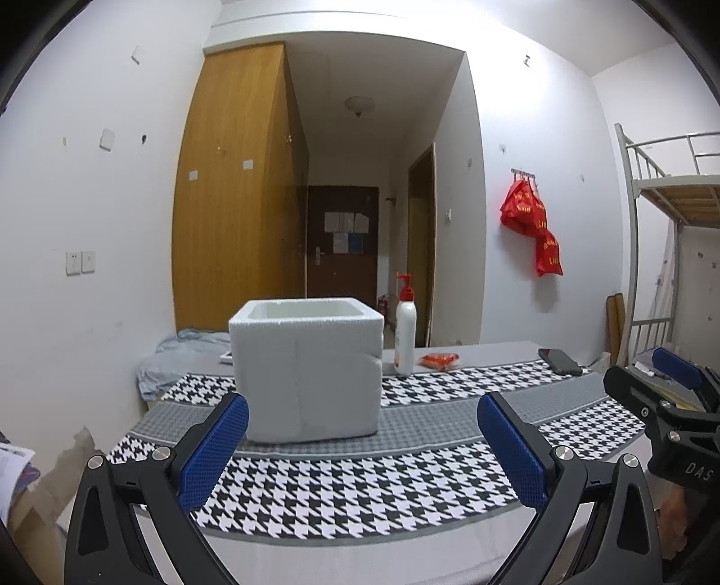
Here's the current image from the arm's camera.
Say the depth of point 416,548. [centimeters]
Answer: 16.8 cm.
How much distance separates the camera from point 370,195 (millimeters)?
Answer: 3849 mm.
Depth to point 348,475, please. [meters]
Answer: 0.267 m.
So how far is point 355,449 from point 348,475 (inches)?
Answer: 2.0 in.
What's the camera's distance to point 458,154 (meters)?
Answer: 1.653 m.
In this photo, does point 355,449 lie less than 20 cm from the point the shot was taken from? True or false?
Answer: False.
